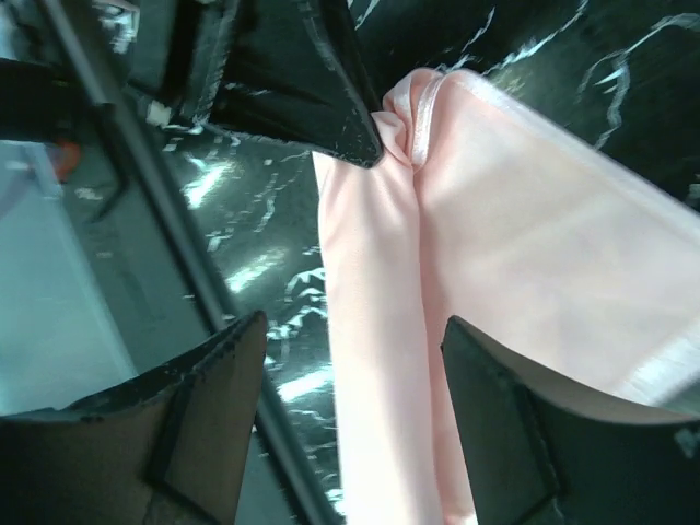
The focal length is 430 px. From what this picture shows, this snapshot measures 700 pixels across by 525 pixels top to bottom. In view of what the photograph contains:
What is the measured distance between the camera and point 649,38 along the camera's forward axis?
0.161 m

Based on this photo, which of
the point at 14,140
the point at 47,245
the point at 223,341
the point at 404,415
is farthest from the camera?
the point at 47,245

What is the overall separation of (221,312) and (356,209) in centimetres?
16.2

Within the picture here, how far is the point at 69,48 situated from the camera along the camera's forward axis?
358 mm

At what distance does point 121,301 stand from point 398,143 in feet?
0.988

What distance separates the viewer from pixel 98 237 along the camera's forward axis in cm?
38.2

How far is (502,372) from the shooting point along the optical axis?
0.091m

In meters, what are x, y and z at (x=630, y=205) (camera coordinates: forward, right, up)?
(0.173, 0.113, 0.025)

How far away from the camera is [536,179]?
0.190m

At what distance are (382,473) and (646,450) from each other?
185mm

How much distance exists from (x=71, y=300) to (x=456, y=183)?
16.27 inches

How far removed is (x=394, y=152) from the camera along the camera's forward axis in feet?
0.678

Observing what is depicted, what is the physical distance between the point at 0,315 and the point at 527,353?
0.636 metres

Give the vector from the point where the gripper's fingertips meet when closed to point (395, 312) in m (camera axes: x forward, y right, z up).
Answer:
(0.061, 0.022, -0.003)

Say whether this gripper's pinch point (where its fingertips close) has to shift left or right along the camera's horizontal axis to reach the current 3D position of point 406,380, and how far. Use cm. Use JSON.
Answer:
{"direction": "right", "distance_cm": 2.7}

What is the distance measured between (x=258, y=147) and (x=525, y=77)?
0.527 ft

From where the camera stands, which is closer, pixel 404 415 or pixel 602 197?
pixel 602 197

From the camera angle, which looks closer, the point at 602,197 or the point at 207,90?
the point at 207,90

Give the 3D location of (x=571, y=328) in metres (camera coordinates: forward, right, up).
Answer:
(0.193, 0.098, -0.028)

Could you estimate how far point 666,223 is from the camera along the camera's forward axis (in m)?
0.168

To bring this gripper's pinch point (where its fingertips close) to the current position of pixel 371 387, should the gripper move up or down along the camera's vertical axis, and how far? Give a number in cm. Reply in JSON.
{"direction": "down", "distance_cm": 3.9}

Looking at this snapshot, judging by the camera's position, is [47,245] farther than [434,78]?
Yes

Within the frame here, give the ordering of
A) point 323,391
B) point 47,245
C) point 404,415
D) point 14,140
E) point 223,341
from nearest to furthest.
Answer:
point 223,341, point 404,415, point 323,391, point 14,140, point 47,245

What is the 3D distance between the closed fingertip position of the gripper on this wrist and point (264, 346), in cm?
3.1

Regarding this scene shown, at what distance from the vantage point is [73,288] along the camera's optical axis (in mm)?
425

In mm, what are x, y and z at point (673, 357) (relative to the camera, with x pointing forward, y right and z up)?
(174, 131, -37)

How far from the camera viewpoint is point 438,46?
0.663 feet
